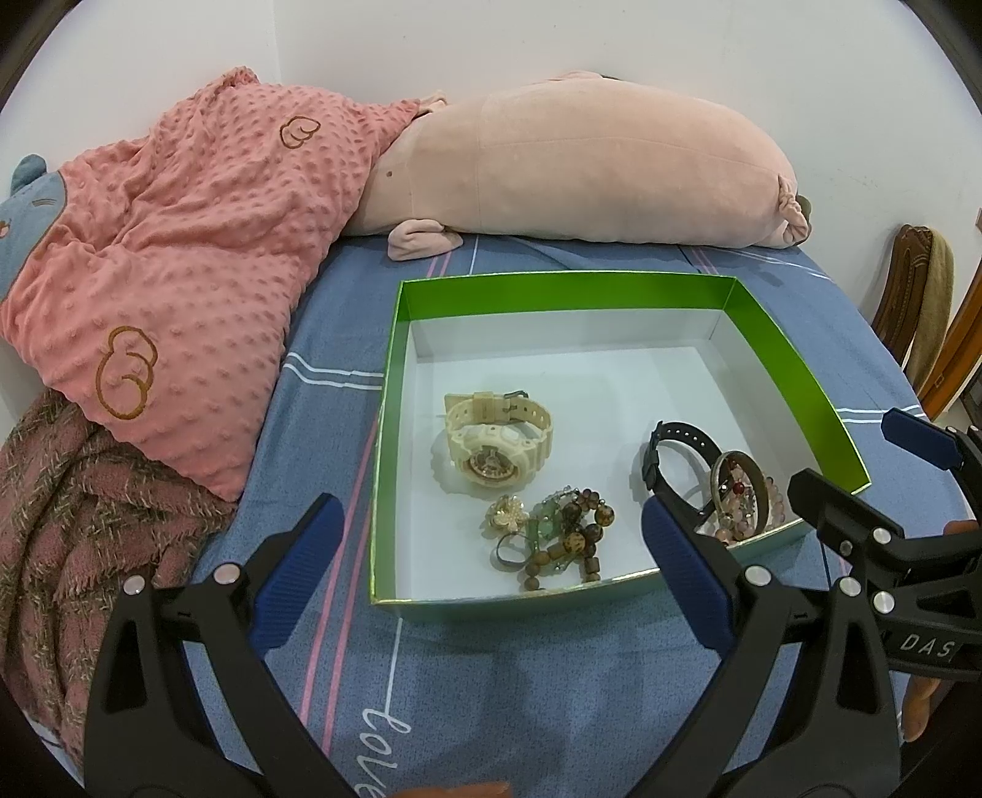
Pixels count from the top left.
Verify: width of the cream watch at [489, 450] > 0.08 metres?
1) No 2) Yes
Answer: 1)
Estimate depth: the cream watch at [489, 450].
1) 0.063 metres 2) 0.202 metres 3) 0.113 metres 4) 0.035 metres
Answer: 2)
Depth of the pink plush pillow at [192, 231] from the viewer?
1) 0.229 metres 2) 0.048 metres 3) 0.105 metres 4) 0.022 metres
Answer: 1)
